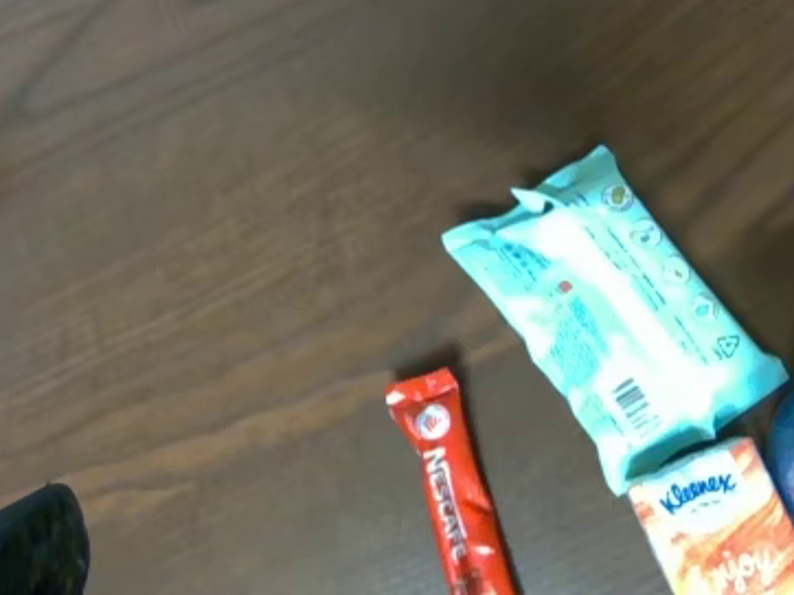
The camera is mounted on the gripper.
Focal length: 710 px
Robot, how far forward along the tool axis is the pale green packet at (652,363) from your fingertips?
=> 181 millimetres along the approach axis.
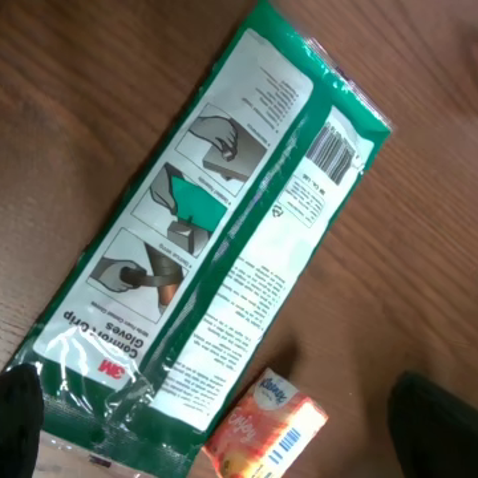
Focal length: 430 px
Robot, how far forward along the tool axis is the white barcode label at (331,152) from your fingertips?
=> 233 millimetres along the approach axis.
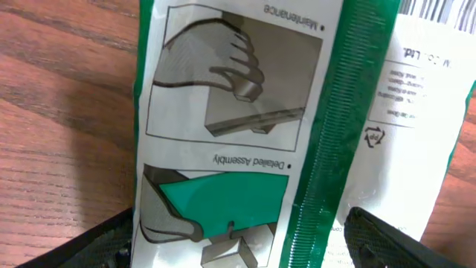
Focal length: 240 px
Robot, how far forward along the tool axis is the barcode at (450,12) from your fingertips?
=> 33 millimetres along the approach axis.
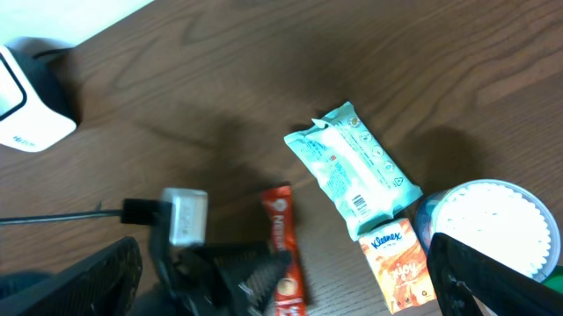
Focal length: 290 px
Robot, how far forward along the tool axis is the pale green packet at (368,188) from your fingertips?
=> 181 millimetres along the approach axis.
